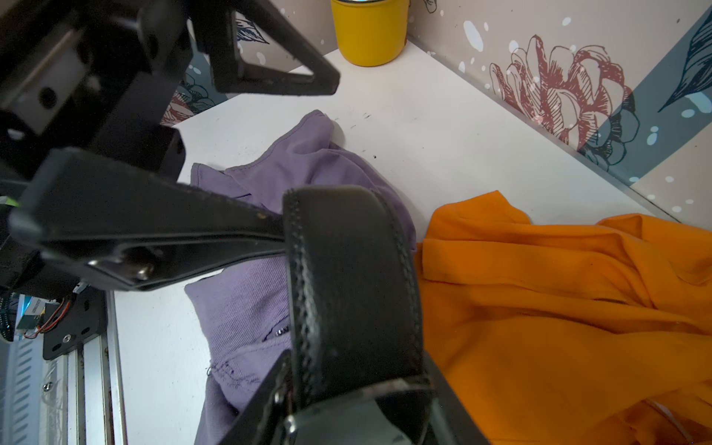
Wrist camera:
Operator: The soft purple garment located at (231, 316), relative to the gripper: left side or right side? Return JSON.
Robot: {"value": "left"}
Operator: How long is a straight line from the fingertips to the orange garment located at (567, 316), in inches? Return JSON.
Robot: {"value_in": 10.9}
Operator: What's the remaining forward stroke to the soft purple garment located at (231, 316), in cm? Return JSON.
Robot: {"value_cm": 13.0}
